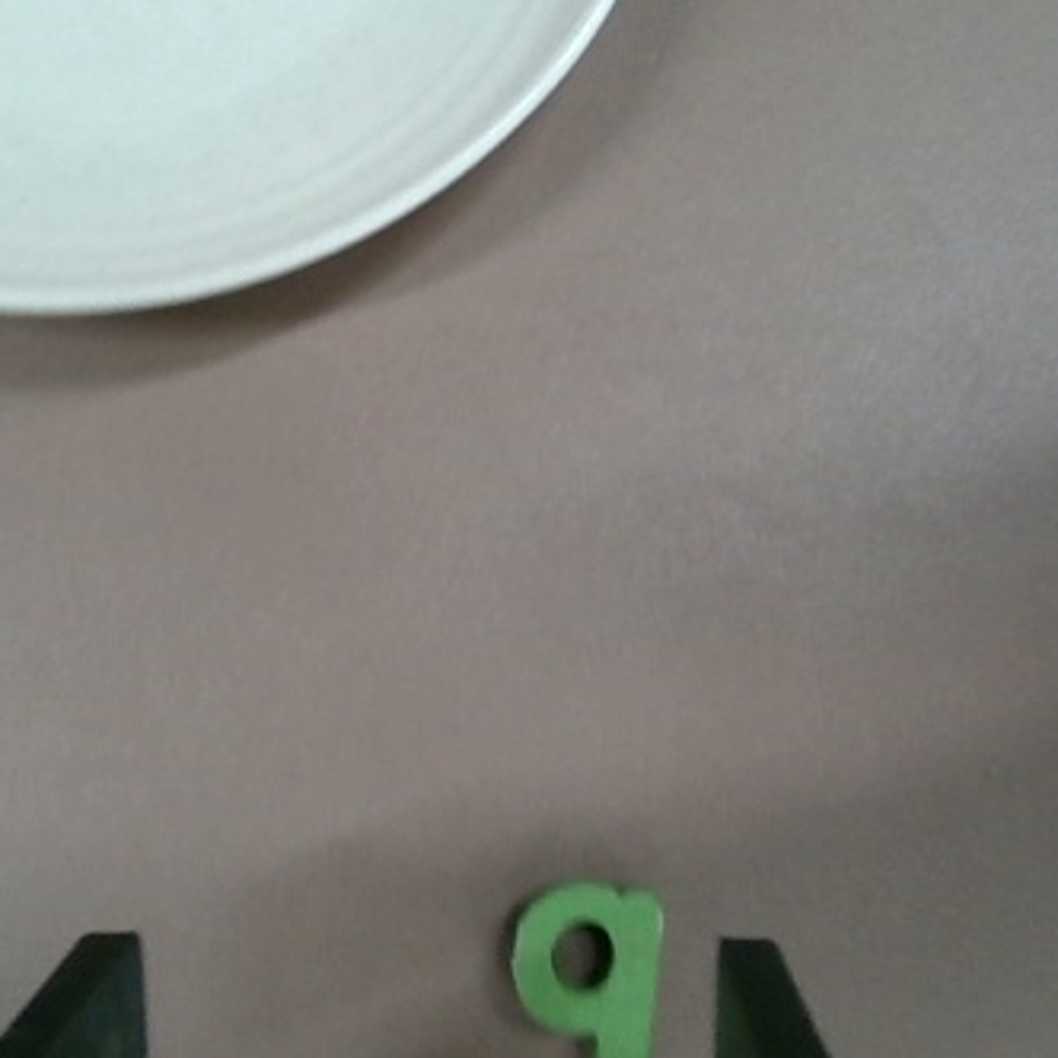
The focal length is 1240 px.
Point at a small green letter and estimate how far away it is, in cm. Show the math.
Position in the image: (610, 1011)
Edges: (515, 980), (655, 993)
Size in the image = √((655 − 515)² + (993 − 980)²) = 141 px
Physical size ≈ 2.3 cm
Distance = focal length × physical size / size in the image = 1240 × 2.3 / 141 = 20.2 cm
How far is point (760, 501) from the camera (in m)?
0.216
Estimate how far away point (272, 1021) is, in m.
0.202
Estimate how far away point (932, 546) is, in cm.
21.8
